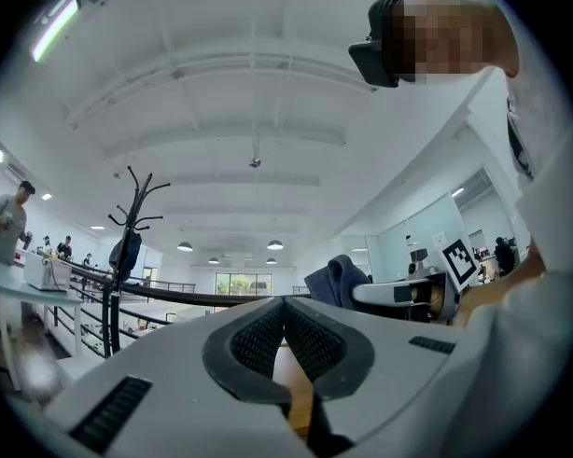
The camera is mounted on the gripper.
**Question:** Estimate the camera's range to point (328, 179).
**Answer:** approx. 440.7 cm

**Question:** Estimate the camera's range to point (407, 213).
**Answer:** approx. 388.8 cm

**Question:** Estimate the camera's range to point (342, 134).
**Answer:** approx. 307.2 cm

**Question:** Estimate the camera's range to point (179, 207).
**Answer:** approx. 470.3 cm

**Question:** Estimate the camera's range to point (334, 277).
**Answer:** approx. 19.6 cm

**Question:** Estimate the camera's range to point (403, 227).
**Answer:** approx. 402.2 cm

